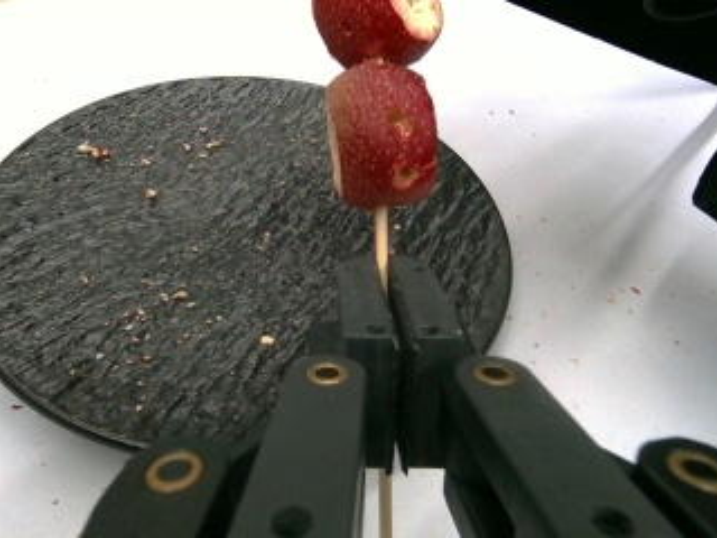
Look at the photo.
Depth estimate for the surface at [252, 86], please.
25.9 centimeters
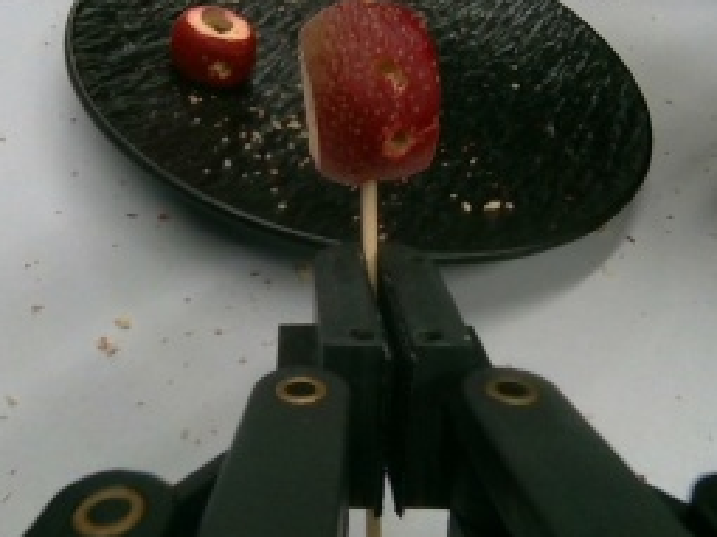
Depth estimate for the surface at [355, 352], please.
7.9 centimeters
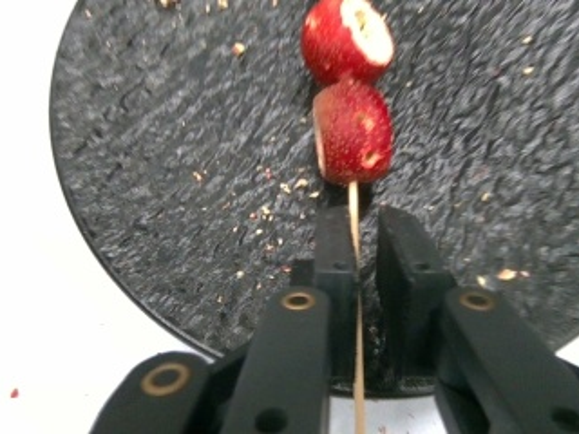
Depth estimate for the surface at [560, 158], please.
12.6 centimeters
